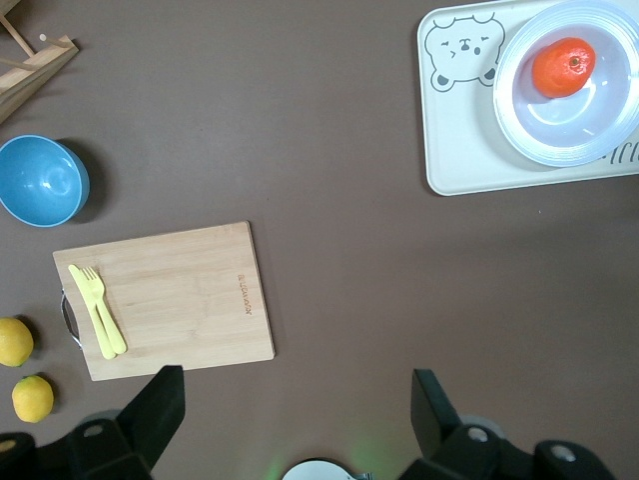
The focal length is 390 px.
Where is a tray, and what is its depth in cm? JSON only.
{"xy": [471, 159], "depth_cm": 59.4}
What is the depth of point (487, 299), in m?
0.641
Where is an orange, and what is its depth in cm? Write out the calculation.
Pixel: (564, 65)
Opposite edges: (544, 48), (582, 86)
Size in pixels = √((582 − 544)² + (86 − 48)²) = 54 px
Actual size ≈ 7.6 cm
Distance = focal length × actual size ÷ size in pixels = 390 × 7.6 ÷ 54 = 54.9 cm
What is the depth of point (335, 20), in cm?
56.1
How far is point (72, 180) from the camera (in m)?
0.607
